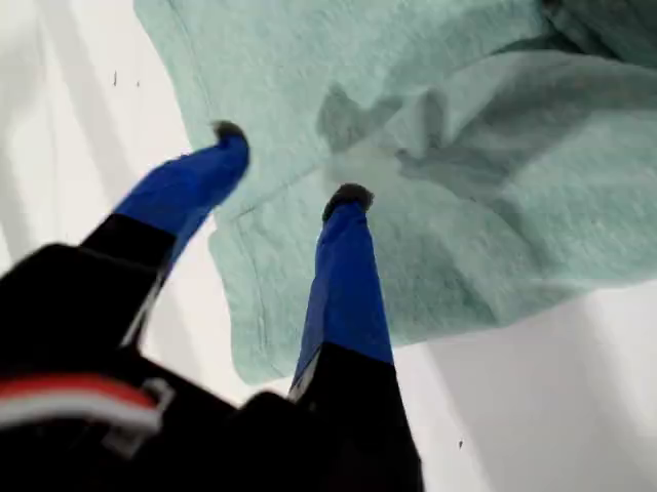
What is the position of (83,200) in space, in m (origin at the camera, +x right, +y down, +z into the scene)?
(-0.183, -0.035, 0.383)

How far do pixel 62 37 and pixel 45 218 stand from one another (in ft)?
0.479

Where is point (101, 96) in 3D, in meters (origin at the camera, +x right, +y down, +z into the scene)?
(-0.154, -0.103, 0.349)

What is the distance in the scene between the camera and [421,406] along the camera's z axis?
0.788ft

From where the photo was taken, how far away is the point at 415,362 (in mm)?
238

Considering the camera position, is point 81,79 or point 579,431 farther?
point 81,79

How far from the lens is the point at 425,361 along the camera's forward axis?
0.769 ft

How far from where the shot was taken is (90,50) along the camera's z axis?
1.138 ft

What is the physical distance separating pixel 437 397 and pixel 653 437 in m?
0.084

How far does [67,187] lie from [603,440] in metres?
0.385

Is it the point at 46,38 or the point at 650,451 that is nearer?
the point at 650,451

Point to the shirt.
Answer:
(462,123)

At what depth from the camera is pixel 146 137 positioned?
12.88 inches

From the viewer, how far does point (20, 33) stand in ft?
1.295

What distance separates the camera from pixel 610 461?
194mm

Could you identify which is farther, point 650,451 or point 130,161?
point 130,161

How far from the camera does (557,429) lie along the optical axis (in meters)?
0.203
